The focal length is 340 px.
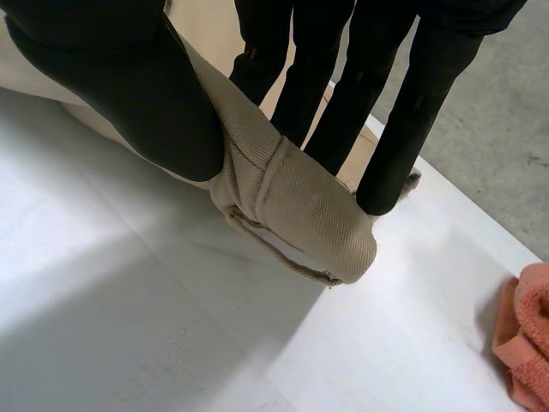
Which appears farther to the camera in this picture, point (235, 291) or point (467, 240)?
point (467, 240)

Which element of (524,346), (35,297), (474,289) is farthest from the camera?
(474,289)

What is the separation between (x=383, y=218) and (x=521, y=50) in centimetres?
40.0

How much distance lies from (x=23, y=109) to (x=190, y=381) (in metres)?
0.172

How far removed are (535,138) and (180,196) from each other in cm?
57.5

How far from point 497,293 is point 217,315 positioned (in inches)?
12.61

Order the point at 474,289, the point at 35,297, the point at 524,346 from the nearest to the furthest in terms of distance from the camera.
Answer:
the point at 35,297, the point at 524,346, the point at 474,289

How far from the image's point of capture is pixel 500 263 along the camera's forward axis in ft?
1.403

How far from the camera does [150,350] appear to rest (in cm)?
14.6

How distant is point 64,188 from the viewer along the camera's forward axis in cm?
17.2

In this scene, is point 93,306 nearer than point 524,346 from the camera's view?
Yes

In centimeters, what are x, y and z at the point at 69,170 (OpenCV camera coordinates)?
(-10.9, -1.8, 18.0)

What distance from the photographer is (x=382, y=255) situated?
28.0 centimetres

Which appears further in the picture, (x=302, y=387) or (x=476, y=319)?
(x=476, y=319)

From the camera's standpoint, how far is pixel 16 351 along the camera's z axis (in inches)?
4.86

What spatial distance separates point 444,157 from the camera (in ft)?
1.946

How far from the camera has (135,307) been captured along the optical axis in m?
0.154

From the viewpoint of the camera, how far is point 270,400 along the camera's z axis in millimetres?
159

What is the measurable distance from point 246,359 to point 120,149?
5.52 inches

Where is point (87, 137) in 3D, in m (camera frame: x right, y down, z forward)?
(-0.108, -0.039, 0.198)

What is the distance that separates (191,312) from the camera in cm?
16.6

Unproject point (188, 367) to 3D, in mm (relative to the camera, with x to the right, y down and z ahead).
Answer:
(-37, 73, 149)

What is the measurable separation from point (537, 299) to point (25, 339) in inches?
12.07
